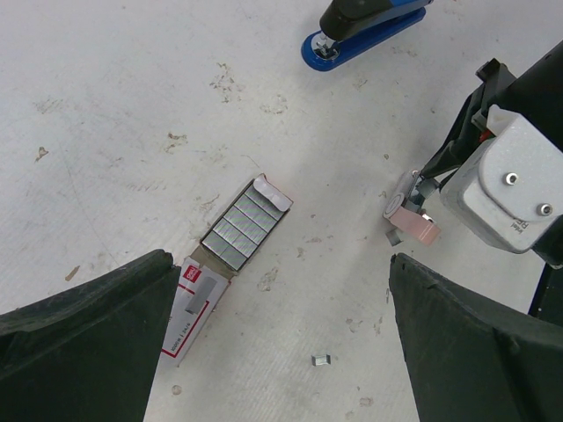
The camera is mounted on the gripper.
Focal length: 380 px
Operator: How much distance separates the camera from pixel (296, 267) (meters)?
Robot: 0.308m
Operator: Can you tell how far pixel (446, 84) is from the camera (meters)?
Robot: 0.388m
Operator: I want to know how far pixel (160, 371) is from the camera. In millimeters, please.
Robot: 268mm
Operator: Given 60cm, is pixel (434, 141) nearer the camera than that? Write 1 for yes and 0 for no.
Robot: 1
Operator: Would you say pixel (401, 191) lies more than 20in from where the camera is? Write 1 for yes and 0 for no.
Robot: 0
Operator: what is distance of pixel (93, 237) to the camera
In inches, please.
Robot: 11.0in
